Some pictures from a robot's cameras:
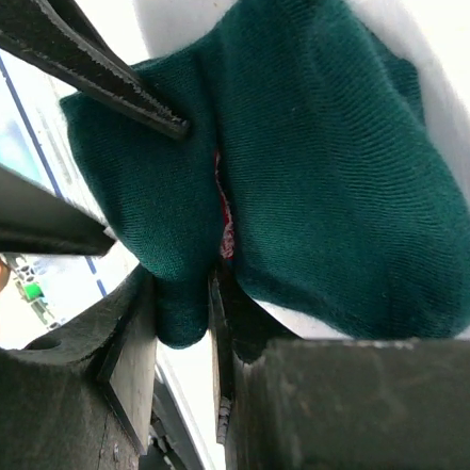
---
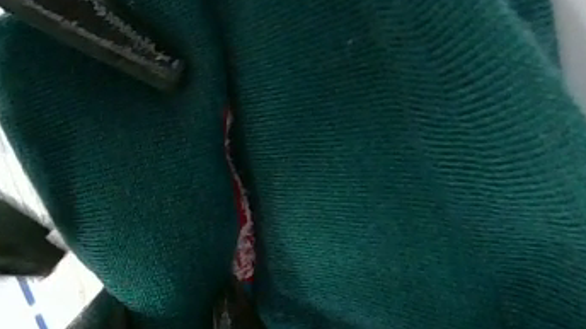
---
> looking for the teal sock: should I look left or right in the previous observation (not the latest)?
Right.
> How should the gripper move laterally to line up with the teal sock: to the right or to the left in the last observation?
Right.
